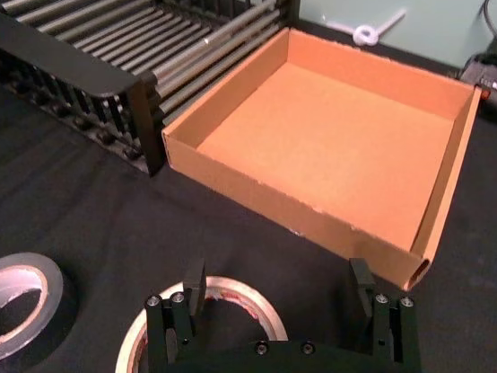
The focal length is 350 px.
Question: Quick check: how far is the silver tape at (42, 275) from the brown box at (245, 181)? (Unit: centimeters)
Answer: 13.2 centimeters

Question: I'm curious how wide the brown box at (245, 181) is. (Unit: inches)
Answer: 7.8 inches

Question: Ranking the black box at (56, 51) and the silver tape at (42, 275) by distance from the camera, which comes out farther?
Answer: the black box

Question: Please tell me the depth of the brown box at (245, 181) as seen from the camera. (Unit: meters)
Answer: 0.242 meters

